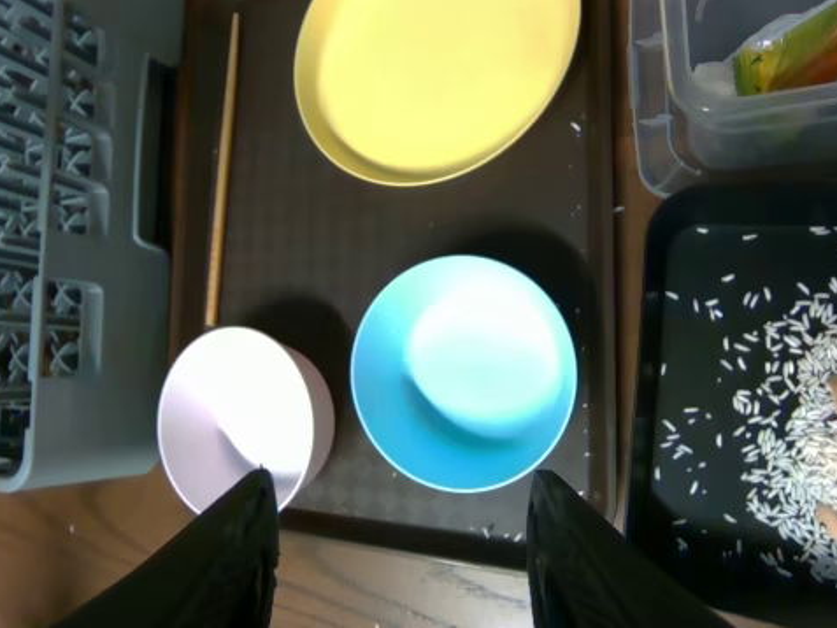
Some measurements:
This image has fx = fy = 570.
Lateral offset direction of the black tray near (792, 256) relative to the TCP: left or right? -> right
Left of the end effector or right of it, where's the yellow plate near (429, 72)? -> right
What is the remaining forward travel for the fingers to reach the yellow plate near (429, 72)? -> 12.6 in
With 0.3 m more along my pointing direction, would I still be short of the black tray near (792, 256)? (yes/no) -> no
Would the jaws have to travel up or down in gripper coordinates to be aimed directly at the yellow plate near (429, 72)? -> up
